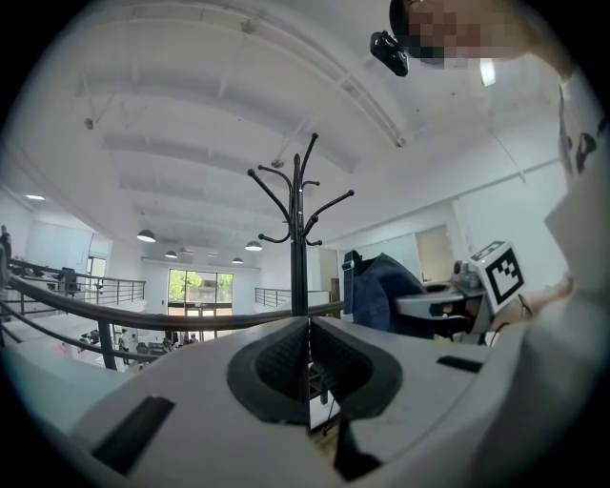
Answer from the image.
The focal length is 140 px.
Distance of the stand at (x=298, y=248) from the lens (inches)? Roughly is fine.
18 inches

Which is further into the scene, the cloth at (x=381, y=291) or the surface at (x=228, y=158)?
the surface at (x=228, y=158)

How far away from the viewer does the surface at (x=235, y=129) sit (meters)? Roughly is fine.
2.00 meters

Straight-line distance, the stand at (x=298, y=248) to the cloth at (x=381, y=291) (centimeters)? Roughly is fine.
31 centimeters

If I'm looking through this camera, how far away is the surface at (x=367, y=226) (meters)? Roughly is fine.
2.82 meters

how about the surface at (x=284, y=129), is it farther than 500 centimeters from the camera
no

